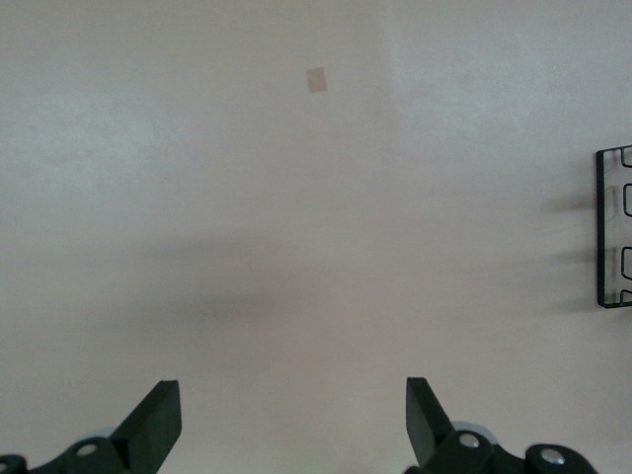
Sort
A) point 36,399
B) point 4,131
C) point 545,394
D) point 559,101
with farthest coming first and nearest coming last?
point 36,399
point 545,394
point 4,131
point 559,101

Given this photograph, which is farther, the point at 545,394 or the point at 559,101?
the point at 545,394

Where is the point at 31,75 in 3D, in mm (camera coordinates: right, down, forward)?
(-396, -228, 523)

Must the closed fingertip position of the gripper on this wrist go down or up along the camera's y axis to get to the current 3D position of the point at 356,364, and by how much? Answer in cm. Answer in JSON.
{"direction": "down", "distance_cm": 12.8}

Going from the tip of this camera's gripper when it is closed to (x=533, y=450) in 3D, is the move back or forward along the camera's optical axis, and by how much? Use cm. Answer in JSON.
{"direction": "back", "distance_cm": 6.6}

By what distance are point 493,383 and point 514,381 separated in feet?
0.11

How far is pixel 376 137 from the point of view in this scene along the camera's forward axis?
1.708 feet

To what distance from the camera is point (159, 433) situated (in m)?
0.13

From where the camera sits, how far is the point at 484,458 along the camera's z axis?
0.10m

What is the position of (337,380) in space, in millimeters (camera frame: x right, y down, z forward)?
(28, 218, 596)

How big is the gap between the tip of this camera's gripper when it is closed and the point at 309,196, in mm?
397

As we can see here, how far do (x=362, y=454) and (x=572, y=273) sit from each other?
42.8cm

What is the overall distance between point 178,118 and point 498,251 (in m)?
0.49

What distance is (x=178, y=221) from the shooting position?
556 millimetres

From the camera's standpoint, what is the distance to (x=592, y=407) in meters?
0.59

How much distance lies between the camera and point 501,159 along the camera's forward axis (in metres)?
0.52

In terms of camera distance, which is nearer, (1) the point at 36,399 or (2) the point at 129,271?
(2) the point at 129,271

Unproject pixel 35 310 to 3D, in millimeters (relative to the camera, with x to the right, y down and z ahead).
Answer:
(-445, 108, 594)

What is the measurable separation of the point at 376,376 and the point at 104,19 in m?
0.64

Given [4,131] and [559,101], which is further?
[4,131]

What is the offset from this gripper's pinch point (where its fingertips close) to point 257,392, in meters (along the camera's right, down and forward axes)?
(-0.088, 0.178, 0.442)

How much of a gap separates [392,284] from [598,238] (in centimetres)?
29.5

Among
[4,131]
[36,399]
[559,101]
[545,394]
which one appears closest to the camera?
[559,101]

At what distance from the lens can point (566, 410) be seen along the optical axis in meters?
0.59

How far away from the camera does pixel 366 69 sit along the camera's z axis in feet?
1.65

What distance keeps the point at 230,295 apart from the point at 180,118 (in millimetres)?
262

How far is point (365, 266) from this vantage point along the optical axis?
55.7cm
